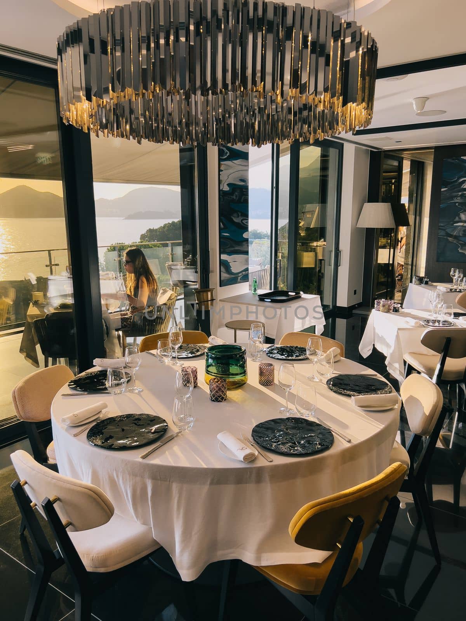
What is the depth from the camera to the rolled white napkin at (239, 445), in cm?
161.9
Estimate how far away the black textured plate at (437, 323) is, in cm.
403.5
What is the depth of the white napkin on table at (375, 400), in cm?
201.4
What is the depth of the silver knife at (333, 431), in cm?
180.7
